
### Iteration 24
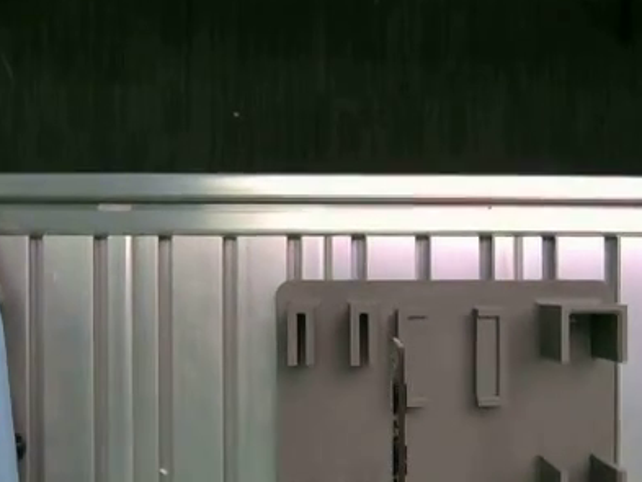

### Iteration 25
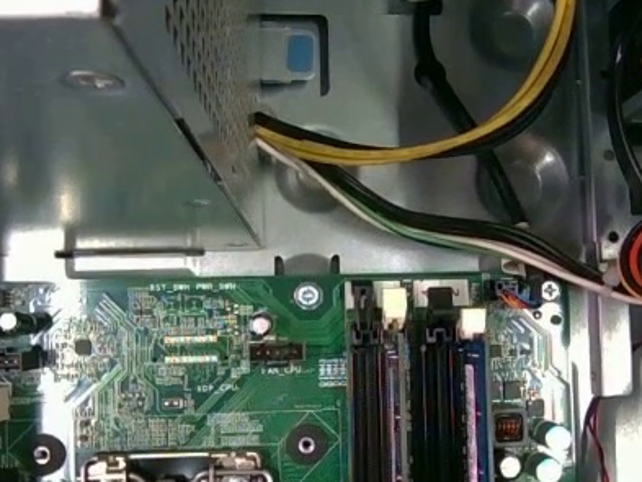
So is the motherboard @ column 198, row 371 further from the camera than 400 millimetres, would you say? no
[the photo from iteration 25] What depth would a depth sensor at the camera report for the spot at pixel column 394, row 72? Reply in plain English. Close to 212 millimetres.
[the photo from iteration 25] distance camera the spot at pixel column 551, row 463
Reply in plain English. 177 millimetres or so.
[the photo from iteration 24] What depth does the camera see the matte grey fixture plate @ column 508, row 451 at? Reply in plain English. About 380 millimetres from the camera.
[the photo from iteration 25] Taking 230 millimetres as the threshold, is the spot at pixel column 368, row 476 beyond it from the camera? no
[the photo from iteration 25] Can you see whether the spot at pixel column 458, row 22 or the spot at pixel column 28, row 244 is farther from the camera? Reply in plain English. The more distant is the spot at pixel column 458, row 22.
